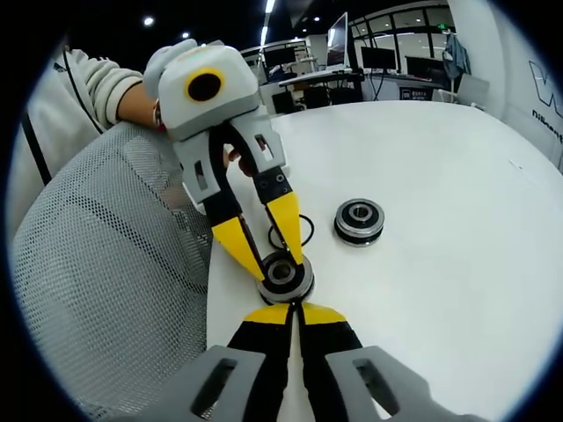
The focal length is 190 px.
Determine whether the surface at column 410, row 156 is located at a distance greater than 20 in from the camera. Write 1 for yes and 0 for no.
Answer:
0
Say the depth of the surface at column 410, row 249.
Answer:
13.1 cm.
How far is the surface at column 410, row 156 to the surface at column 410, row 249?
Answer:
16.7 cm.
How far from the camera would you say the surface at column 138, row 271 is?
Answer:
13.4 cm.
